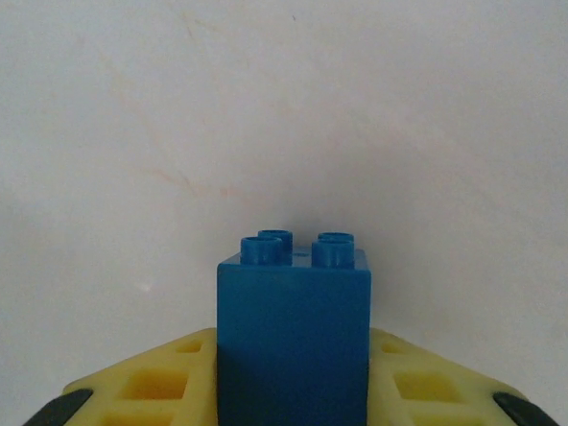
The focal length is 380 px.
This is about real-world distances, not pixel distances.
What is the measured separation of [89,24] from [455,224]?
0.130 meters

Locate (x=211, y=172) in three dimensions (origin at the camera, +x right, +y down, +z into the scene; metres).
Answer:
(-0.023, -0.013, 0.118)

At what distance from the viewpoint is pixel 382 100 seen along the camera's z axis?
0.107 metres

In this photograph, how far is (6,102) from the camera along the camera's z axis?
131mm

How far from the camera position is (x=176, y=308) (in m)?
0.124

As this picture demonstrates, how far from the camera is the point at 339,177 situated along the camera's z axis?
0.363 ft

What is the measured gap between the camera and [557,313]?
0.101 m

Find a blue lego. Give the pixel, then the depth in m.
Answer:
(294,335), 0.075 m

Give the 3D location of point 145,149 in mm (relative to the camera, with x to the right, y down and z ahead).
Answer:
(-45, -21, 122)

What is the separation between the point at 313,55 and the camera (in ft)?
0.359

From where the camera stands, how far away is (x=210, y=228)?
120 millimetres

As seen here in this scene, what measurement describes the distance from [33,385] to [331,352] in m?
0.126

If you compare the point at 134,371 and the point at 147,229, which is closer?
the point at 134,371

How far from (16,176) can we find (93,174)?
0.102 feet

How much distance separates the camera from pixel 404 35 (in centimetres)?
10.4

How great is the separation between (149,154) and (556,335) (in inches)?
5.16

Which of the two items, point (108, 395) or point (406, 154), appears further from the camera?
point (406, 154)
